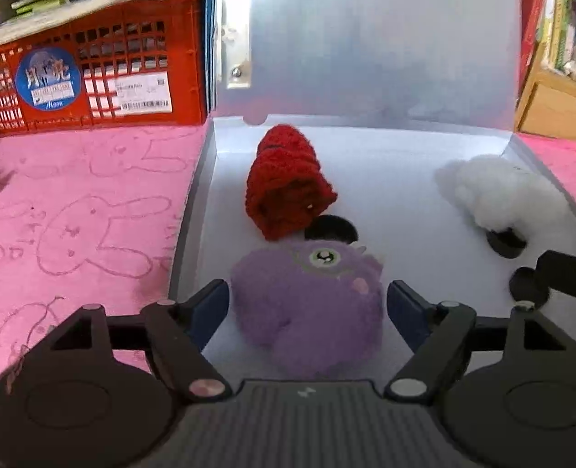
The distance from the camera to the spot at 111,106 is 311 millimetres.
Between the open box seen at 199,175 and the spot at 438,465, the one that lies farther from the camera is the open box seen at 199,175.
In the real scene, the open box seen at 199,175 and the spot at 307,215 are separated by 80 millimetres, point to point.
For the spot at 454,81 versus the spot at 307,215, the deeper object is the spot at 454,81.
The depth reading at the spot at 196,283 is 192 millimetres.
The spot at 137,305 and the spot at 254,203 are 93 millimetres apart.
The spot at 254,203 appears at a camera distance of 199 millimetres.
